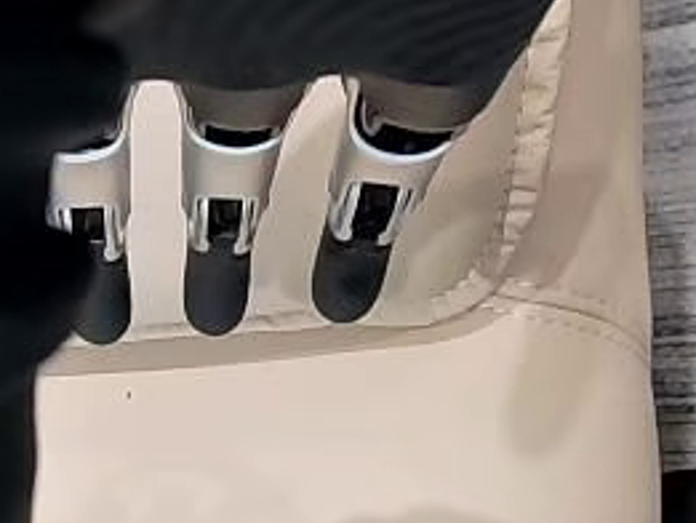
Input: How far apart, point to point, are point (89, 361) and point (4, 446), in cm?
Output: 23.0
Input: What's the z-distance of point (4, 446) from the camera, in cm?
Output: 5.6
Input: Which is nearer to the camera, would you say: point (118, 180) or point (684, 332)?
Output: point (118, 180)
Input: What's the distance from my viewpoint to point (89, 361), in cm?
Output: 27.6
